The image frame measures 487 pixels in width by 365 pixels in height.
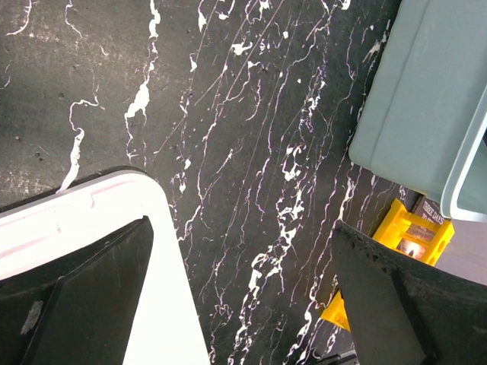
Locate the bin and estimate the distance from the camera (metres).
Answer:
(423, 114), 0.344 metres

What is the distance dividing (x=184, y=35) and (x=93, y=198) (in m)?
0.141

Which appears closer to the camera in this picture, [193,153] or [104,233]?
[104,233]

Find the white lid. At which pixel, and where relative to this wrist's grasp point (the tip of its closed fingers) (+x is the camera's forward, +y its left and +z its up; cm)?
(65, 221), offset (8.3, 12.4, -0.8)

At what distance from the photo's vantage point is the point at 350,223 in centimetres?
49.3

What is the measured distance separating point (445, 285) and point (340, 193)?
38.5cm

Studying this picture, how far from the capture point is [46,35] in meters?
0.202

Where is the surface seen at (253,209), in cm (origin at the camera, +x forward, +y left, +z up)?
(35.9, -1.1, -3.0)

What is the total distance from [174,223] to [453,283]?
0.834ft

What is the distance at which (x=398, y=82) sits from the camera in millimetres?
376

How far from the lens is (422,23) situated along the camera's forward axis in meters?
0.363

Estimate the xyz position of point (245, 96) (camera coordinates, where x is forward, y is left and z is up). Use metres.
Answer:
(0.305, -0.002, 0.080)

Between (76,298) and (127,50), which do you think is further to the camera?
(127,50)

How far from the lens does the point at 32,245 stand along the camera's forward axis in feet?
0.736

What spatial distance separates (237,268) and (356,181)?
0.215m

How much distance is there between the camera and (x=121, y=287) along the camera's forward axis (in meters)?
0.112

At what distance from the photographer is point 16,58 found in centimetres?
19.7

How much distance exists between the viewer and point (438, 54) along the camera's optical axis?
341 mm

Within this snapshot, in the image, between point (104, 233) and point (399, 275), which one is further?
point (104, 233)
